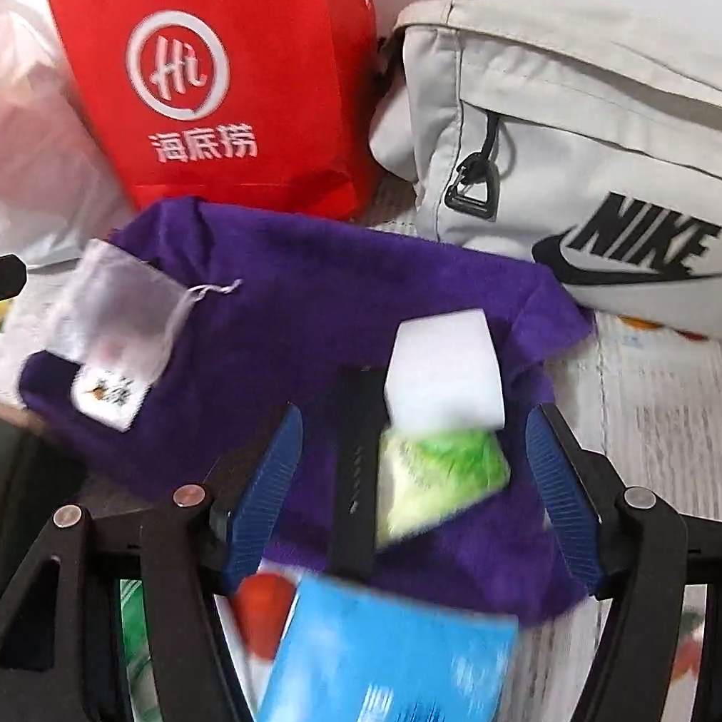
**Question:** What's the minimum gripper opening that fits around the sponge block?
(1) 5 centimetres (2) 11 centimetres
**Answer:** (1)

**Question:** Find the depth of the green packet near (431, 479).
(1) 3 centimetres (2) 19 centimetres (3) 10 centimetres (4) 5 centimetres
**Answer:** (2)

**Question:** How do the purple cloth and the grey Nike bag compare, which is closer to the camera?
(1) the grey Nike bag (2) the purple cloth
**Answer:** (1)

